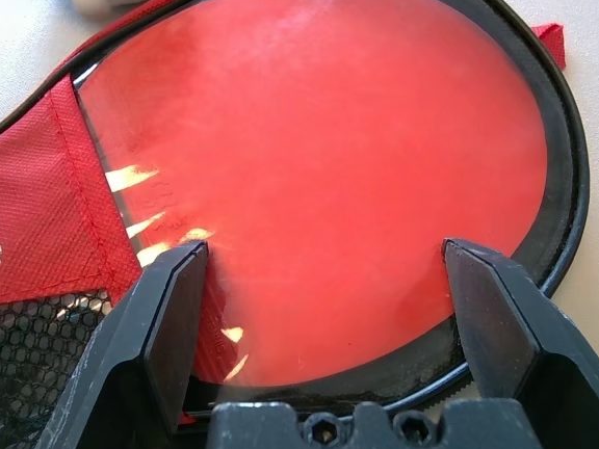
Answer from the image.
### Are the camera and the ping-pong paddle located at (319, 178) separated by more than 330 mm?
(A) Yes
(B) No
B

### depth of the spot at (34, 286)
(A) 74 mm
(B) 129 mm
B

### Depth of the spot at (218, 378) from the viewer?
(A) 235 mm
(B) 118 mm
B

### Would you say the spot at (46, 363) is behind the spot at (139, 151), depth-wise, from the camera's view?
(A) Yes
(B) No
B

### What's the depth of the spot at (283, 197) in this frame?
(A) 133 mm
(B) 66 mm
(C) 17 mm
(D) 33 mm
A

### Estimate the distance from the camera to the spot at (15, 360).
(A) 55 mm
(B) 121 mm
B

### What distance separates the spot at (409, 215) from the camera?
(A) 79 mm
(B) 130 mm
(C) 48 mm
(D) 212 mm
B

